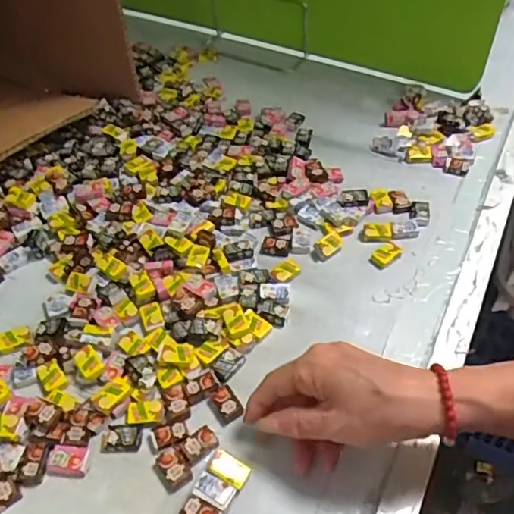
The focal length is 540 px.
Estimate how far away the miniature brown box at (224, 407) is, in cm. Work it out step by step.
Opposite edges: (214, 389), (235, 419)
Real size ≈ 2.7 cm
Apparent size = √((235 - 214)² + (419 - 389)²) = 37 px
Distance = focal length · real size / apparent size = 540 · 2.7 / 37 = 39.4 cm
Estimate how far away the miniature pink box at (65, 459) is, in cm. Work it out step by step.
Opposite edges: (47, 461), (88, 461)
Real size ≈ 2.8 cm
Apparent size = 88 - 47 = 41 px
Distance = focal length · real size / apparent size = 540 · 2.8 / 41 = 36.9 cm
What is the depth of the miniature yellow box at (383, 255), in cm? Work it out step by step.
Opposite edges: (372, 264), (397, 245)
Real size ≈ 2.9 cm
Apparent size = √((397 - 372)² + (264 - 245)²) = 31 px
Distance = focal length · real size / apparent size = 540 · 2.9 / 31 = 50.5 cm
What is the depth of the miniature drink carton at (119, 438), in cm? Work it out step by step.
Opposite edges: (102, 438), (141, 438)
Real size ≈ 2.8 cm
Apparent size = 141 - 102 = 39 px
Distance = focal length · real size / apparent size = 540 · 2.8 / 39 = 38.8 cm
